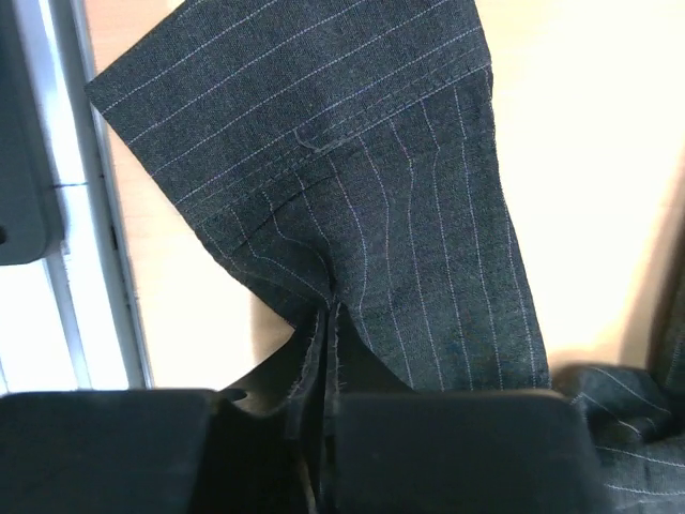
straight-line distance point column 119, row 342 to the pinstriped cloth @ column 353, row 161 (centimeters): 10
straight-line distance point column 562, row 198 to point column 297, row 91 (centimeters): 10
straight-line distance point column 658, row 321 to point column 295, row 321 (centimeters): 14
straight-line distance point column 20, row 361 to point column 473, row 337 (centimeters): 16
depth to point column 119, row 342 (centimeters): 14
depth at the pinstriped cloth @ column 353, row 161 (centimeters): 14
point column 297, row 91 depth (from camera) (centimeters): 13
